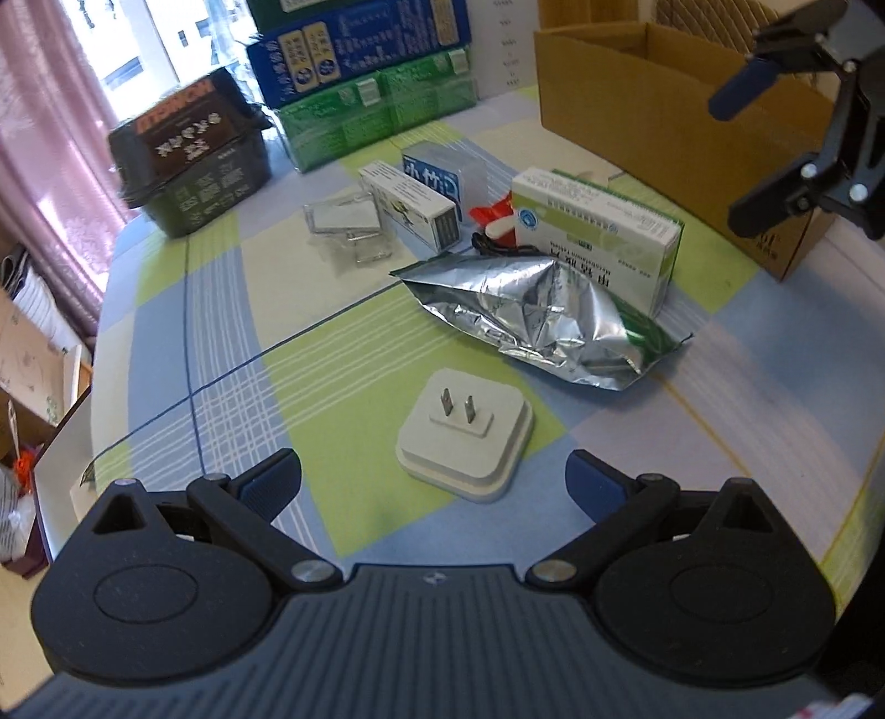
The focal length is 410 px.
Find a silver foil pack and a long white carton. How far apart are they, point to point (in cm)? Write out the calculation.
Silver foil pack: at (545, 316), depth: about 23.4 cm
Long white carton: at (622, 243), depth: about 22.7 cm
Offset in the image plane: about 6.7 cm
Depth offset = 23.4 - 22.7 = 0.7 cm
Distance = sqrt(offset in the image plane^2 + depth offset^2) = sqrt(6.7^2 + 0.7^2) = 6.7 cm
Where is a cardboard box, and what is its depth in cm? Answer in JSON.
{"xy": [625, 90], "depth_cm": 28.1}
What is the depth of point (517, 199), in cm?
26.9
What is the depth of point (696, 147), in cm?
26.2
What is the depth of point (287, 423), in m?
0.257
